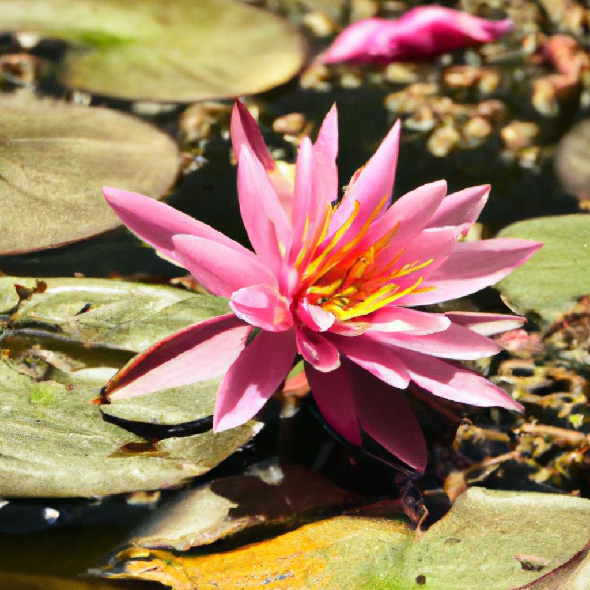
Q: What's the distance from my viewpoint to the floating leaf located at (239, 507)? (Unit: metres) Tell me briefly.
A: Roughly 0.261 m from the viewpoint.
